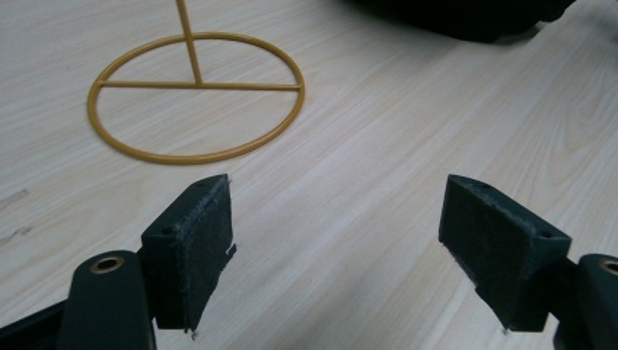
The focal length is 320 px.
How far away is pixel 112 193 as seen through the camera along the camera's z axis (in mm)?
184

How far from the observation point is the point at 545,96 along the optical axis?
0.271 metres

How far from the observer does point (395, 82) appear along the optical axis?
0.887 ft

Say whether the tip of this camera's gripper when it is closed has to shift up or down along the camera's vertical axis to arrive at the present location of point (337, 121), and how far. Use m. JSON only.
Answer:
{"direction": "up", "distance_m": 0.047}

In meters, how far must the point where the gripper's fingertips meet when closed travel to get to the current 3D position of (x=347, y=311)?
0.068

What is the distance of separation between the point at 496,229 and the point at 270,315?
108mm

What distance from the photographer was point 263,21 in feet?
1.067

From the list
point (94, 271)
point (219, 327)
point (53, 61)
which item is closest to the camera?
point (94, 271)

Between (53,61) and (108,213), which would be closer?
(108,213)

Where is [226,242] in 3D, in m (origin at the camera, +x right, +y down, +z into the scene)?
(-0.025, 0.020, 0.095)

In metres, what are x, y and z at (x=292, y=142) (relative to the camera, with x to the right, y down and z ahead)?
(-0.012, -0.023, 0.218)

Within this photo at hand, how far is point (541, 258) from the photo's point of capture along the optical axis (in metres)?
0.067

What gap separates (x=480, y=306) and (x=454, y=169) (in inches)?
3.52

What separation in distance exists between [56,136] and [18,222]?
0.218 feet

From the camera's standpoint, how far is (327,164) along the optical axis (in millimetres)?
208

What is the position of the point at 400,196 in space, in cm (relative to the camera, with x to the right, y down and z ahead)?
(5.6, 1.3, 19.5)

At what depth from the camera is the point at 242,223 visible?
0.176m

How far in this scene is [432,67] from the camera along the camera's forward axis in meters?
0.289

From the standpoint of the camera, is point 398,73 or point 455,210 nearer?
point 455,210

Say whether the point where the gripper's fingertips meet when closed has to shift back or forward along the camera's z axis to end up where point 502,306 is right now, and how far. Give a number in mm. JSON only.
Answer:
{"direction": "back", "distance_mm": 38}

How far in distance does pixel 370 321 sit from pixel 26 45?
352 millimetres

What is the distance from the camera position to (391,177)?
0.669 feet

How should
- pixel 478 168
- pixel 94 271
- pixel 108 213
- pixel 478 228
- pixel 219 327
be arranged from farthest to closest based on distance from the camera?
pixel 478 168 → pixel 108 213 → pixel 219 327 → pixel 478 228 → pixel 94 271

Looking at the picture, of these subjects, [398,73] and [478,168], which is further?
[398,73]

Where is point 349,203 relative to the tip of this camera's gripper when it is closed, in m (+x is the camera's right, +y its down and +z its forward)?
(0.014, 0.009, 0.075)

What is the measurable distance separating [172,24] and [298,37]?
12.5 centimetres

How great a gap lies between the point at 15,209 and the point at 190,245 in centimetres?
17.1
